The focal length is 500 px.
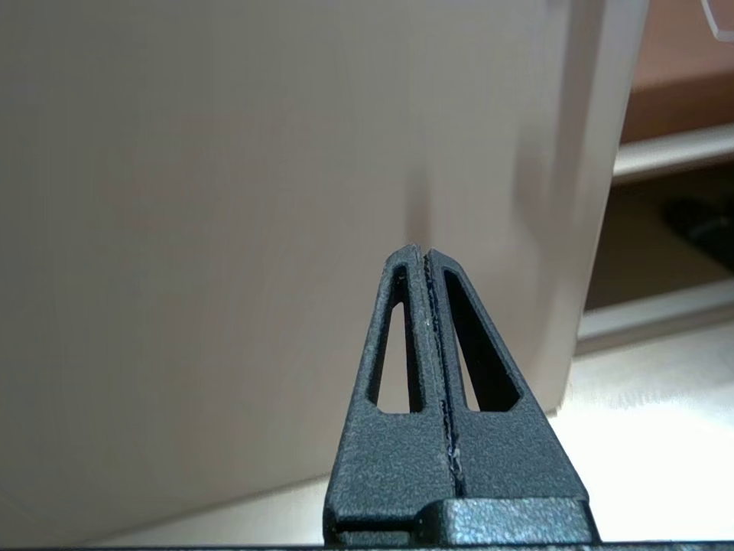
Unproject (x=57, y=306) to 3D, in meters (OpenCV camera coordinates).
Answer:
(-0.315, 0.032, 0.512)

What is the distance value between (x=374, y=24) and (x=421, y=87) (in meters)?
0.068

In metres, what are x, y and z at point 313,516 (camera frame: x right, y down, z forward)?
(-0.084, 0.384, 0.790)

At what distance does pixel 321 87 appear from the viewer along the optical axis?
418 millimetres

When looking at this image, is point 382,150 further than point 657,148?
No

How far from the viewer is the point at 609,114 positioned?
49.0 cm

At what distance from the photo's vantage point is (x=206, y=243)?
49.6 cm

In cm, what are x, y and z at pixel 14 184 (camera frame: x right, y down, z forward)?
(-29.6, -7.7, 42.2)

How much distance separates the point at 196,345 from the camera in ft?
1.917

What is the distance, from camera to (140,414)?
2.118 feet

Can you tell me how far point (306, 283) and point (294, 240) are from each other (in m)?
0.061

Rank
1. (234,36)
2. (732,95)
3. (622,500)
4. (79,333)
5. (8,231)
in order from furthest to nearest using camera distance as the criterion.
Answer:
(622,500) > (732,95) > (79,333) > (8,231) > (234,36)

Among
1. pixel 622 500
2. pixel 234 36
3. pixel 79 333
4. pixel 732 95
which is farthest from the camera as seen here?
pixel 622 500

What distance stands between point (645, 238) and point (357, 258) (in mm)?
792

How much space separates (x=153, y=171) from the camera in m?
0.438

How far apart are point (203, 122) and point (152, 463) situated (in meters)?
0.532

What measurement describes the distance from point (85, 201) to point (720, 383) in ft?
3.315

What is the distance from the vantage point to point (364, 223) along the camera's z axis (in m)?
0.517

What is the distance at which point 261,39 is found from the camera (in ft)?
1.263

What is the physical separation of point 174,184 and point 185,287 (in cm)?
12.2

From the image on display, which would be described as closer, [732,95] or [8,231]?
[8,231]

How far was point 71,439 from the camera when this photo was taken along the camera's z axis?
65.4cm

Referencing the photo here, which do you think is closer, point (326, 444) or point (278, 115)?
point (278, 115)
